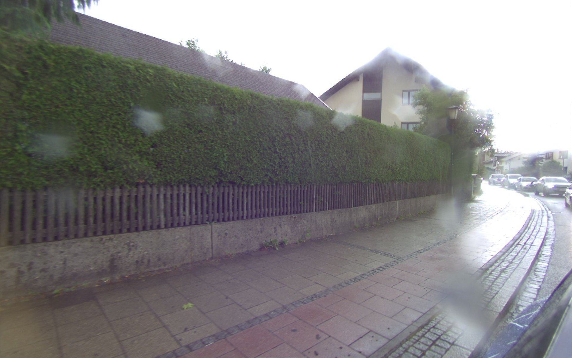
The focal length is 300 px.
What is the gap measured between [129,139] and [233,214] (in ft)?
6.09

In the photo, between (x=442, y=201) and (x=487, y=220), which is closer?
(x=487, y=220)

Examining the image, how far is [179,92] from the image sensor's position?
158 inches

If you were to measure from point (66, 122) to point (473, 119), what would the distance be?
16.6 m

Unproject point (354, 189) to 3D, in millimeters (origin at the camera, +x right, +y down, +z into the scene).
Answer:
(1743, 329, 7131)

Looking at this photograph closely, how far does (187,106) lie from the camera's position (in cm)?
406

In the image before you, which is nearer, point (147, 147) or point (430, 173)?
point (147, 147)

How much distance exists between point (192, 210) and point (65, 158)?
1.64 meters

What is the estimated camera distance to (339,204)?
21.7 ft

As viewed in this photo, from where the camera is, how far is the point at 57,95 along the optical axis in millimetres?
3138

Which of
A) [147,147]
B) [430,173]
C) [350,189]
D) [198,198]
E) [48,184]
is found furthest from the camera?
[430,173]

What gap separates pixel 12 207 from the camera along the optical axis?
302 centimetres

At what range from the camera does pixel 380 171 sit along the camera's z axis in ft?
25.8

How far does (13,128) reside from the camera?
115 inches

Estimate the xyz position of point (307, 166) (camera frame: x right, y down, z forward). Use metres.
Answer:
(0.50, -0.17, 5.74)

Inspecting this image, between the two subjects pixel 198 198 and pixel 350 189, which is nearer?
pixel 198 198

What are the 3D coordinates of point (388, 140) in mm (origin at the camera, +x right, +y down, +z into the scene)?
(2964, -925, 8231)

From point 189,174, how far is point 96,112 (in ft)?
4.30

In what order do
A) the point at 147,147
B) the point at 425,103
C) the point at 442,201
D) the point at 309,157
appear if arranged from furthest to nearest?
the point at 425,103, the point at 442,201, the point at 309,157, the point at 147,147

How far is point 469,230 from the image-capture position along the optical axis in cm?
725

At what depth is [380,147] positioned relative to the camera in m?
7.84

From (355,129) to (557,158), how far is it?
56.7 metres

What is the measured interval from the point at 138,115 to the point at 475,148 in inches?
649
